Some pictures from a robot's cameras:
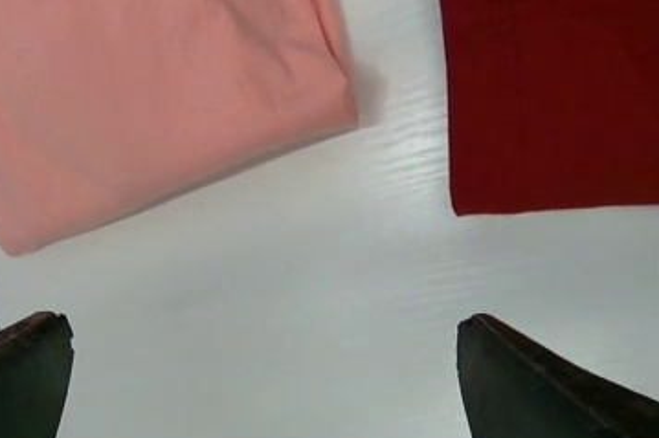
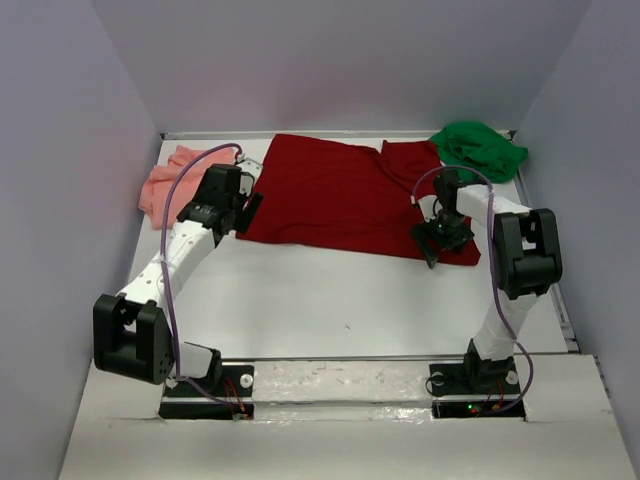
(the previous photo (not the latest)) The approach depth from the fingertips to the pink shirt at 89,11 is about 179 millimeters.
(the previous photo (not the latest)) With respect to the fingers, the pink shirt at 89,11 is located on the left.
